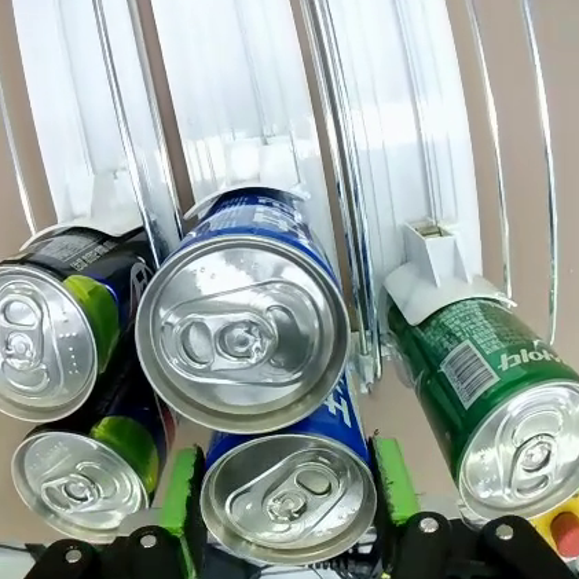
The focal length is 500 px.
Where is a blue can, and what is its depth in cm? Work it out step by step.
Location: (288, 494)
Edges: (207, 523), (369, 453)
Apparent size = sqrt((369 - 207)^2 + (523 - 453)^2) = 176 px
Actual size: about 4.9 cm
Distance from the camera = focal length * actual size / apparent size = 500 * 4.9 / 176 = 13.9 cm
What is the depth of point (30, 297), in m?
0.136
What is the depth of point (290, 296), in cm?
11.4
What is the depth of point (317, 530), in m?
0.134
